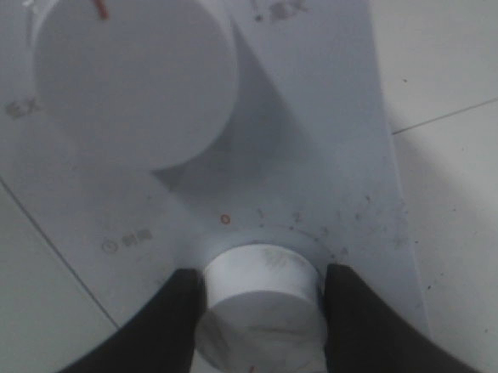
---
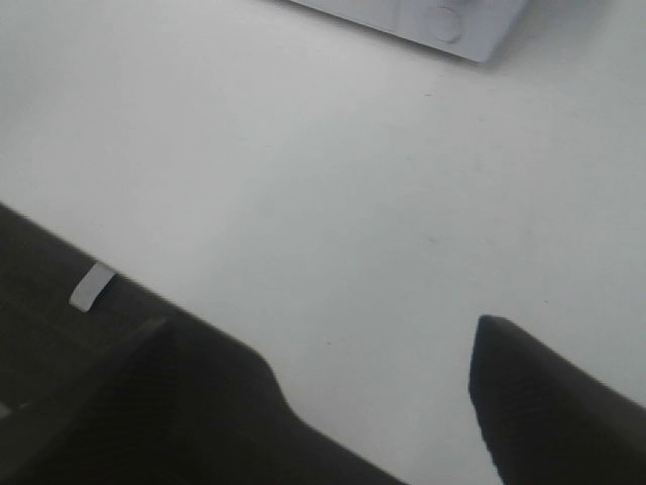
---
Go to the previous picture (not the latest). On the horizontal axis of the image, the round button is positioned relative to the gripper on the left.
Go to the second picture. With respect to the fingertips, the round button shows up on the right side of the frame.
